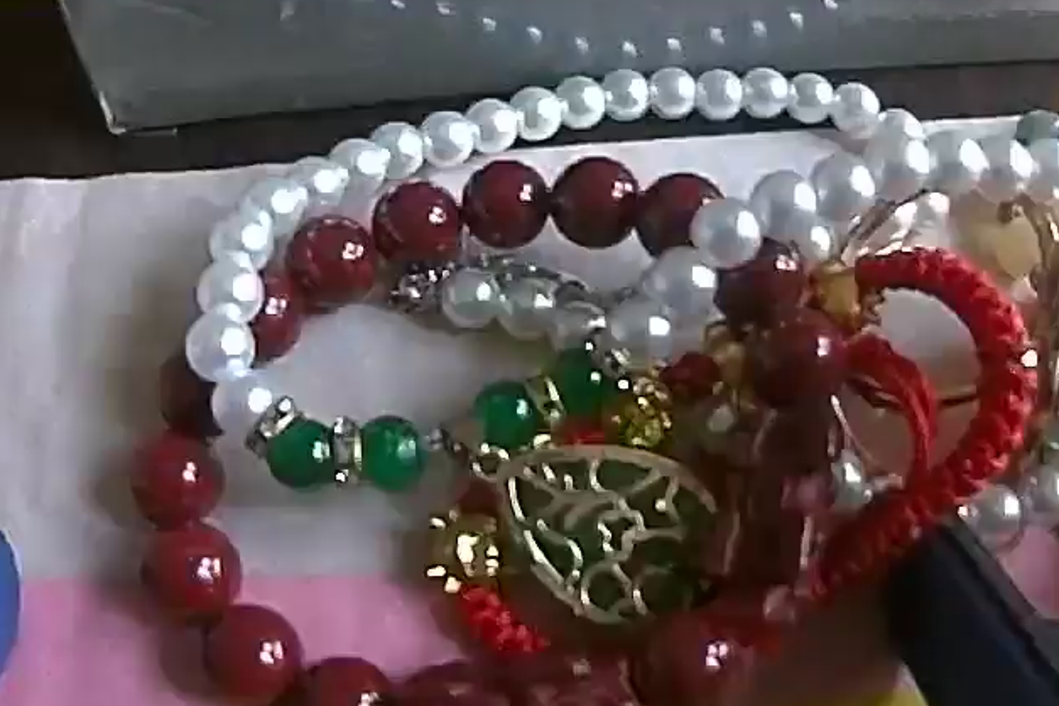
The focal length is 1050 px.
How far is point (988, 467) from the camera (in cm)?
9.5
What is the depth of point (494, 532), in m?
0.11
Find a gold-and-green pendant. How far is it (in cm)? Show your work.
Location: (602, 536)
Opposite edges: (498, 528), (706, 545)
Span in the image = sqrt((706 - 498)^2 + (545 - 528)^2) = 209 px
Actual span ≈ 2.2 cm
Depth = focal length * actual span / span in the image = 1050 * 2.2 / 209 = 11.1 cm
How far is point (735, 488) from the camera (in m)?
0.10
